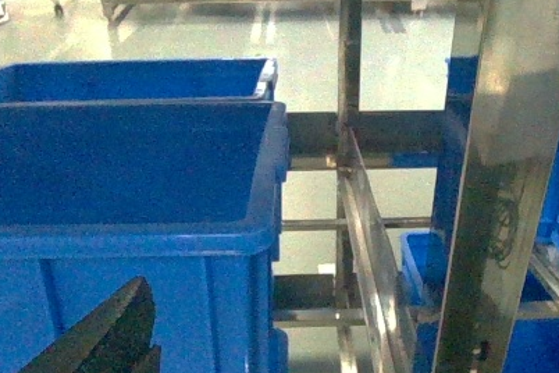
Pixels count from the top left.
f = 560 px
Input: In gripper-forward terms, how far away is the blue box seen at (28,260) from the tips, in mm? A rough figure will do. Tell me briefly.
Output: Looks like 185 mm.
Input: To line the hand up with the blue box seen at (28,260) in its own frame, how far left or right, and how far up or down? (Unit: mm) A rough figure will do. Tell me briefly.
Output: It's 195 mm left and 155 mm down.
